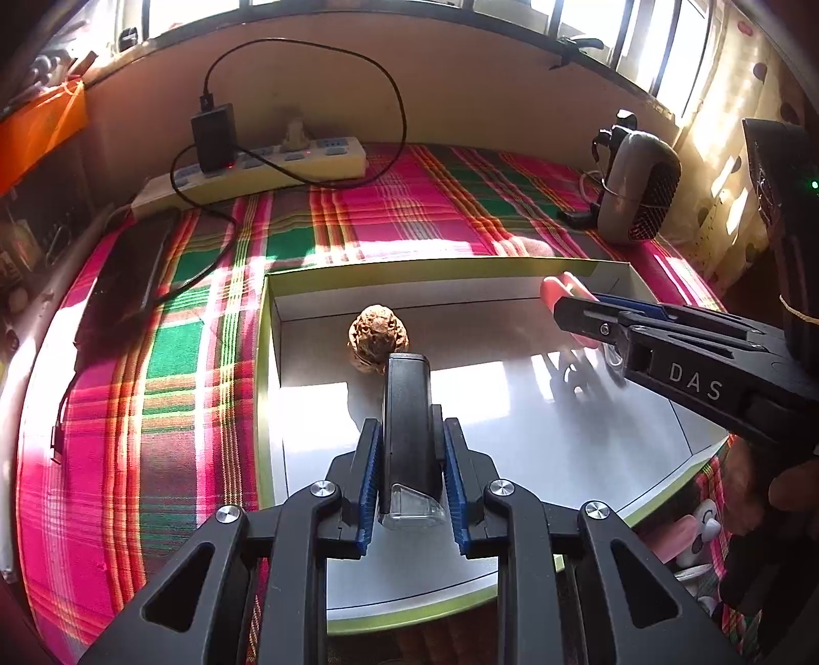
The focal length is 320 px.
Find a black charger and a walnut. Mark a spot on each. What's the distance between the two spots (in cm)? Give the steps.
Black charger: at (214, 138), depth ≈ 21.1 cm
Walnut: at (377, 337), depth ≈ 13.3 cm
Difference in the image plane ≈ 26.4 cm
Depth difference = 21.1 - 13.3 = 7.8 cm
Straight-line distance = √(difference in the image plane² + depth difference²) = √(26.4² + 7.8²) = 27.5 cm
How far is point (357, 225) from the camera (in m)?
0.228
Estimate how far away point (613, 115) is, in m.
0.355
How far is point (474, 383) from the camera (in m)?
0.155
